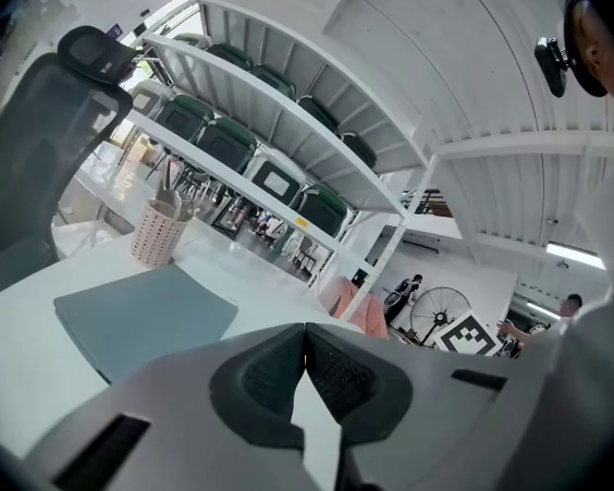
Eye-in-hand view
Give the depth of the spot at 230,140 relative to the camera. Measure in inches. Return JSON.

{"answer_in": 28.3}

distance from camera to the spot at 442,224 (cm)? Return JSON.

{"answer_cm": 328.7}

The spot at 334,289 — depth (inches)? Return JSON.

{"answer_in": 58.8}

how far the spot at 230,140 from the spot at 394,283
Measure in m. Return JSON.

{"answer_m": 5.232}

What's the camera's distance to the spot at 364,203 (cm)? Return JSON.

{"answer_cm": 126.9}

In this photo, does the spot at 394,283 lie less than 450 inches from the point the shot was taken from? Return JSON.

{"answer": true}

